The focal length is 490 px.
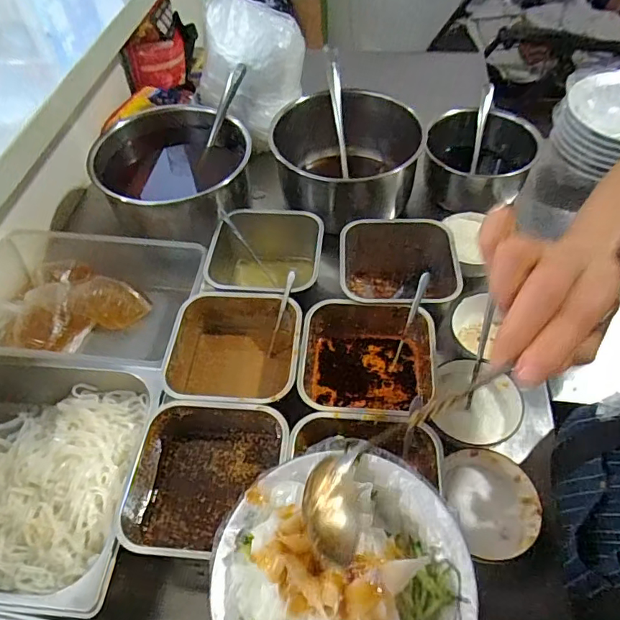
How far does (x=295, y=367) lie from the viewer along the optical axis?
572mm

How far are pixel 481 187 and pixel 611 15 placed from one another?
66.90 inches

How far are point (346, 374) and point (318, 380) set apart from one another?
37mm

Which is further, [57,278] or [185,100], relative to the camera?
[185,100]

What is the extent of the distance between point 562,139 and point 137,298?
79.1 centimetres

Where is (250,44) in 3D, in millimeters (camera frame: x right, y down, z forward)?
(-102, -455, 837)

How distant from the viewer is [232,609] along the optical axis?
0.354 m

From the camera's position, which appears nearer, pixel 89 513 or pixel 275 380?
pixel 89 513

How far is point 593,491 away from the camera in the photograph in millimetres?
463

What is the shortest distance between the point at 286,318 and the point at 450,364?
226mm

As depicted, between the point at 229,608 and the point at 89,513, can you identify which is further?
the point at 89,513

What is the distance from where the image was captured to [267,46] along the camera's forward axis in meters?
0.836

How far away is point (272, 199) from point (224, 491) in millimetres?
595

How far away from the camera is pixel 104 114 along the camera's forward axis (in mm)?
1022

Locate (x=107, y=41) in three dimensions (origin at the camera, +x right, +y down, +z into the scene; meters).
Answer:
(-0.406, -0.538, 0.980)

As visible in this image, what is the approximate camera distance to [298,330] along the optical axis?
608mm

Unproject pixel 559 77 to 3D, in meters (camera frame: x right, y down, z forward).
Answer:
(0.980, -0.913, 1.918)

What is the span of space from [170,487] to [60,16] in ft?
8.336

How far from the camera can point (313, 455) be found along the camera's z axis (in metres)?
0.423

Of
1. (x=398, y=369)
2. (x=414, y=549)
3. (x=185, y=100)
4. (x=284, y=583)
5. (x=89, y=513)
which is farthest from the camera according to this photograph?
(x=185, y=100)

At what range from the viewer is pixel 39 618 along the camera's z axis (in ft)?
1.425

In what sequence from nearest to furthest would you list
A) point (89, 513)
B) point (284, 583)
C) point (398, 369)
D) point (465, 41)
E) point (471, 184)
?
point (284, 583) < point (89, 513) < point (398, 369) < point (471, 184) < point (465, 41)

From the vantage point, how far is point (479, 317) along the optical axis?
2.331 feet
